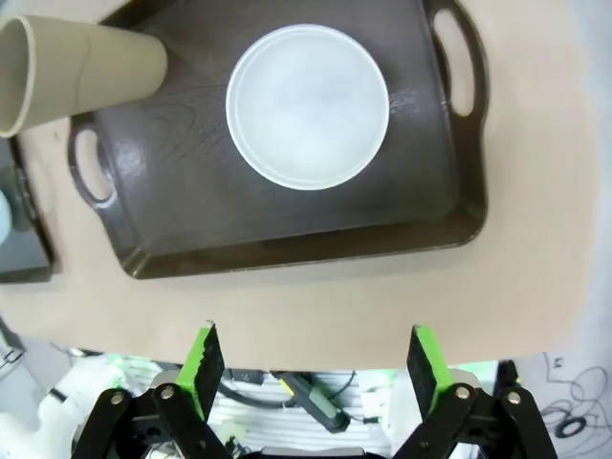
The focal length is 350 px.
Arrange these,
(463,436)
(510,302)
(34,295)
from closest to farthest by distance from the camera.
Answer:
(463,436), (510,302), (34,295)

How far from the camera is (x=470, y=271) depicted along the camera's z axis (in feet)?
0.956

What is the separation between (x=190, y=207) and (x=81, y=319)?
0.428 metres

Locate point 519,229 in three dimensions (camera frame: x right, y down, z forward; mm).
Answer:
(193, -9, 260)

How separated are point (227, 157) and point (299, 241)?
108mm

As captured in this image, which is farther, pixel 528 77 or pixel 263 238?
pixel 263 238

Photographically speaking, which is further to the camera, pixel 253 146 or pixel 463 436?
pixel 253 146

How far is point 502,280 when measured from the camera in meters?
0.284

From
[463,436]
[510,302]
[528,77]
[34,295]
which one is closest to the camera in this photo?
[463,436]

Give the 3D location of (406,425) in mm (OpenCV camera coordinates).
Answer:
(200, 337, 553)

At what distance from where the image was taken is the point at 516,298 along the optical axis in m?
0.286

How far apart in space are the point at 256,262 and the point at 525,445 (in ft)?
1.006

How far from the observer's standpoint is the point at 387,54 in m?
0.239

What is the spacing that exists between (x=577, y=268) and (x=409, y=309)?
0.575 ft

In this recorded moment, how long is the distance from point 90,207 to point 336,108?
0.372 m

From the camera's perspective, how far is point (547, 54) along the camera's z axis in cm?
19.3

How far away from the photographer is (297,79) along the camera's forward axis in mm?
255

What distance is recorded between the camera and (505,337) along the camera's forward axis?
306mm

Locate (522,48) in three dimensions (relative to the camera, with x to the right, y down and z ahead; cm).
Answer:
(17.4, -14.8, 19.9)

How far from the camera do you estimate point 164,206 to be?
38.0 cm

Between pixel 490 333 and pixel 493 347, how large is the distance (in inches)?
0.85

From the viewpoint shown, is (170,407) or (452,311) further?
(452,311)

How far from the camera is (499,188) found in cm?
25.3
